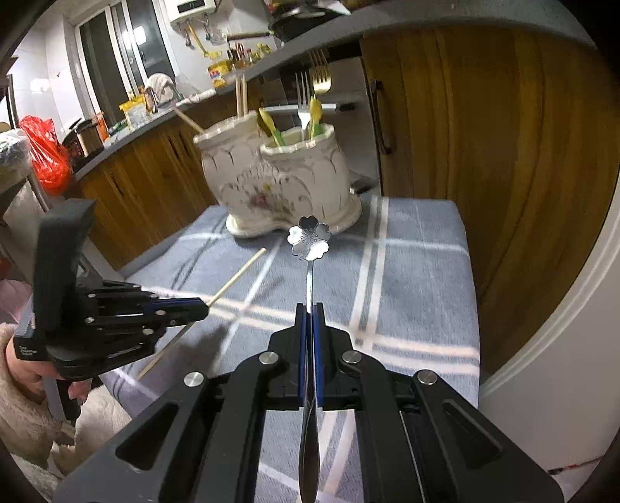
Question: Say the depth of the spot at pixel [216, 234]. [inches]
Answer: Maybe 14.0 in.

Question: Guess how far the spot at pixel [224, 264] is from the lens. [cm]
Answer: Close to 29.6 cm.

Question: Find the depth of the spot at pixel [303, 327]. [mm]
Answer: The camera is 100 mm from the spot at pixel [303, 327].

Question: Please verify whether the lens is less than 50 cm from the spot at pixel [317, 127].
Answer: yes

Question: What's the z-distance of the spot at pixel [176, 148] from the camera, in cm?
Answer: The spot at pixel [176, 148] sits about 109.6 cm away.

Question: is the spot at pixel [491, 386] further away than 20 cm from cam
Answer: yes

